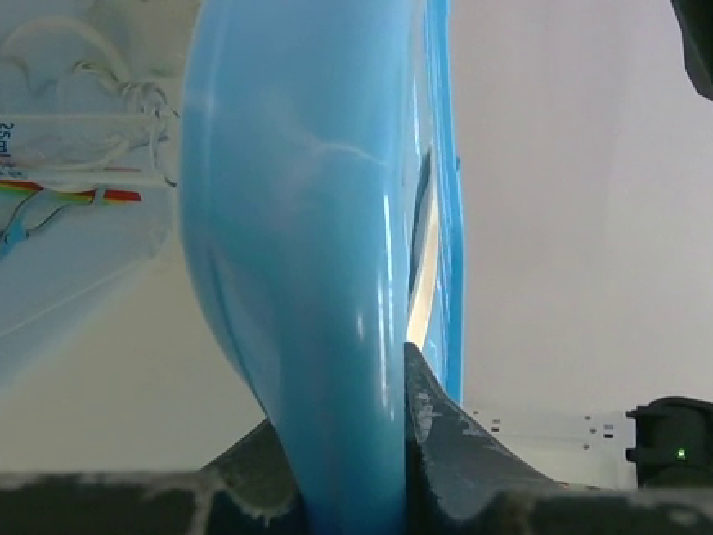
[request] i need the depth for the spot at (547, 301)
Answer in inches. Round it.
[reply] Looks like 35 in.
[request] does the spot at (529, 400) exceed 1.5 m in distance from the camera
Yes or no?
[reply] no
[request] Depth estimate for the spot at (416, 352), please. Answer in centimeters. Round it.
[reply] Roughly 13 cm from the viewpoint.
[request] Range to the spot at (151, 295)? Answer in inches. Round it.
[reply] 17 in or so.
